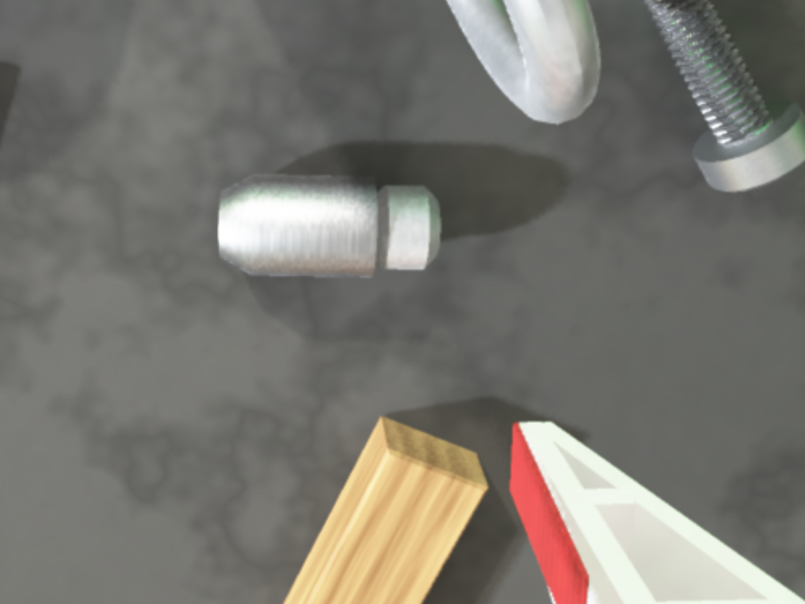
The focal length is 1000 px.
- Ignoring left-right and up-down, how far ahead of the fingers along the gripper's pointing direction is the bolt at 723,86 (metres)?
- approximately 0.086 m
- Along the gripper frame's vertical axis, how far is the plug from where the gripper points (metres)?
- 0.008 m up
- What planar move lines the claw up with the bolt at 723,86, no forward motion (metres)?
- 0.099 m right / 0.036 m up
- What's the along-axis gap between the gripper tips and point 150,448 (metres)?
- approximately 0.103 m
